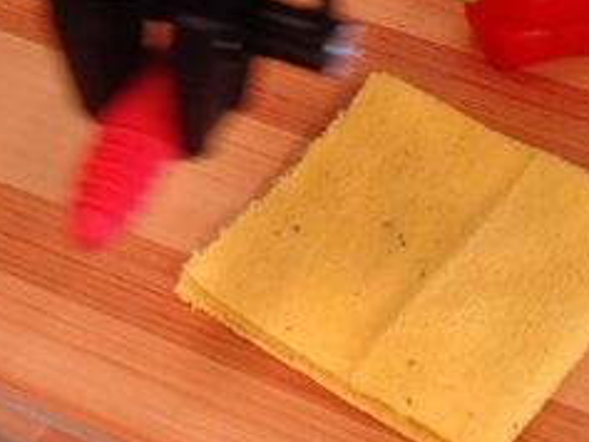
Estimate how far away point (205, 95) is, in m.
0.38
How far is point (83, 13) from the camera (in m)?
0.38
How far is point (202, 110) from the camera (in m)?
0.38
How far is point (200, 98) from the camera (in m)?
0.38
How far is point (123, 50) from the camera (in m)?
0.40
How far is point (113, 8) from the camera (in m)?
0.39
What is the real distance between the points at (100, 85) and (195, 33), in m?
0.04
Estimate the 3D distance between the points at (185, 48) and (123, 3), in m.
0.03
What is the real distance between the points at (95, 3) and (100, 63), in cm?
2.0
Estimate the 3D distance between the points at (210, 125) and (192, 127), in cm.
0.6
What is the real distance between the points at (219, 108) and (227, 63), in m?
0.02
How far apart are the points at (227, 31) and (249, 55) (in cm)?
3.5
